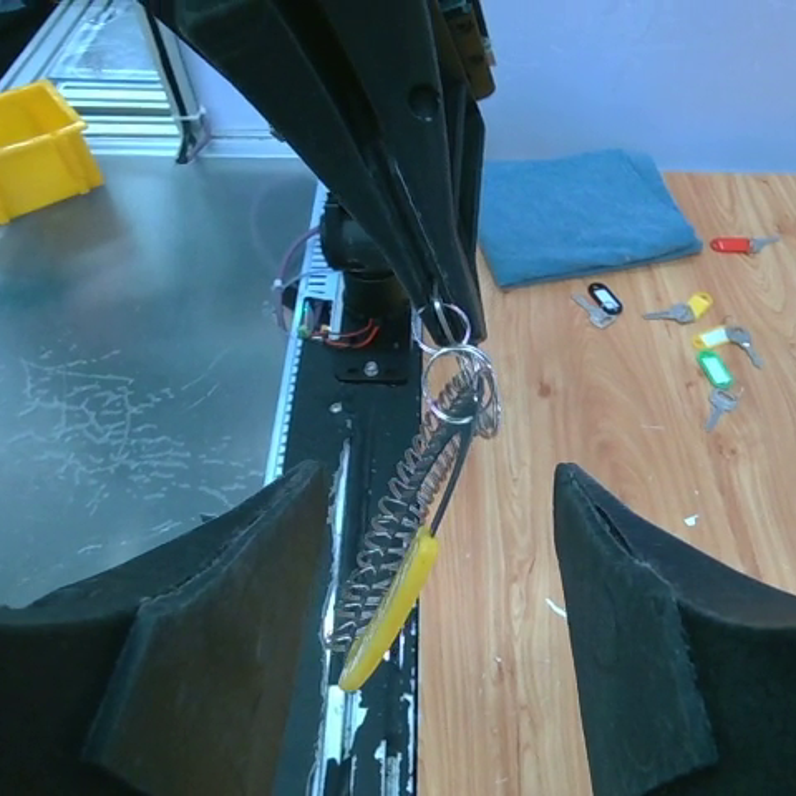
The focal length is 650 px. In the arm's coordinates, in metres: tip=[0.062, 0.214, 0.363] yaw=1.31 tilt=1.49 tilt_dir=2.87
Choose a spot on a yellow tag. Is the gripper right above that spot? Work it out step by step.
Yellow tag: at (388, 629)
Going straight down, the gripper lands at: (435, 536)
Gap right in the picture ≈ -0.013 m
Gap up in the picture ≈ -0.018 m
Picture right, in the arm's axes = (cos(yaw), sin(yaw)) = (cos(1.31), sin(1.31)) = (0.258, 0.966)
Picture up, in the arm's axes = (-sin(yaw), cos(yaw)) = (-0.966, 0.258)
Move = gap right · picture right + gap up · picture up = -0.013 · (0.258, 0.966) + (-0.018) · (-0.966, 0.258) = (0.014, -0.017) m
Goal = tip + move = (0.062, 0.214) + (0.014, -0.017) = (0.076, 0.197) m
Distance to move = √(0.014² + (-0.017)²) = 0.022 m
Lined up (within 0.02 m)? 0.022 ≥ 0.02, so no
